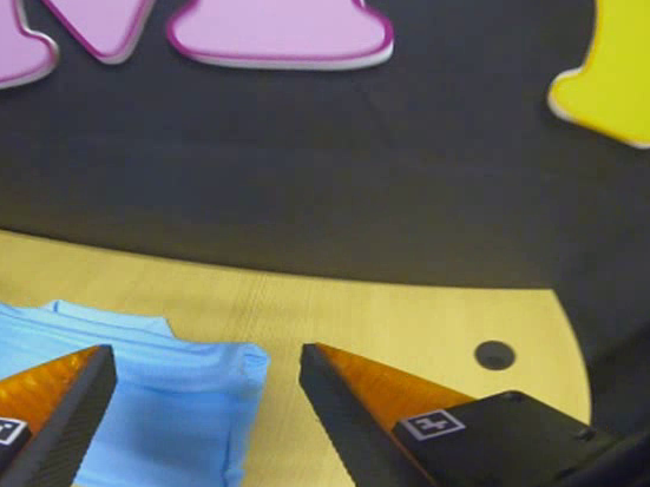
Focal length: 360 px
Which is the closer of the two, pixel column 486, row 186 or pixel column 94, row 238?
Closer: pixel column 486, row 186
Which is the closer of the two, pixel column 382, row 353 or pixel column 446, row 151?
Closer: pixel column 446, row 151
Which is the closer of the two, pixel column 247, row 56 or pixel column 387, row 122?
Closer: pixel column 247, row 56
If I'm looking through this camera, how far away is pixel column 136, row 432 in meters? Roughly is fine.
0.25 m.
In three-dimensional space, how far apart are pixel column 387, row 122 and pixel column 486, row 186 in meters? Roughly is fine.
That's roughly 0.14 m.
